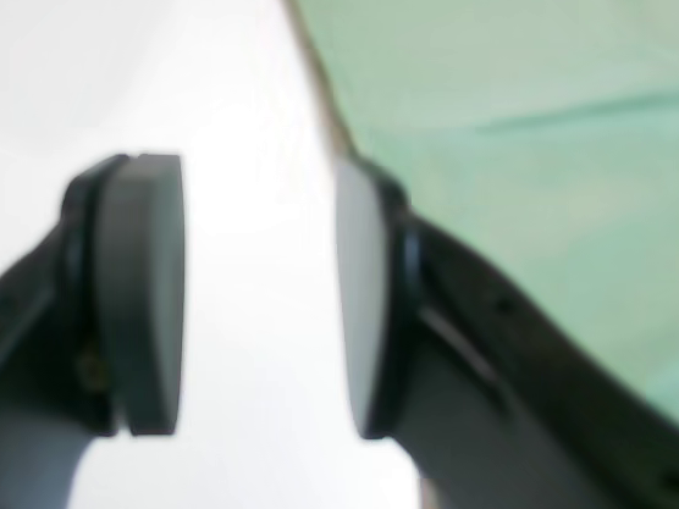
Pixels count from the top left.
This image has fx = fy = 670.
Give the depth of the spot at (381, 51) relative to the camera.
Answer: Roughly 278 millimetres.
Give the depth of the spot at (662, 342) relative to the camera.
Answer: Roughly 253 millimetres.
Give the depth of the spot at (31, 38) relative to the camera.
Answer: Roughly 230 millimetres.
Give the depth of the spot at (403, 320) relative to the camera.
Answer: Roughly 89 millimetres.
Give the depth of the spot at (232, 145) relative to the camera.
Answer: Roughly 238 millimetres.
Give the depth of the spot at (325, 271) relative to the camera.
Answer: Roughly 228 millimetres.
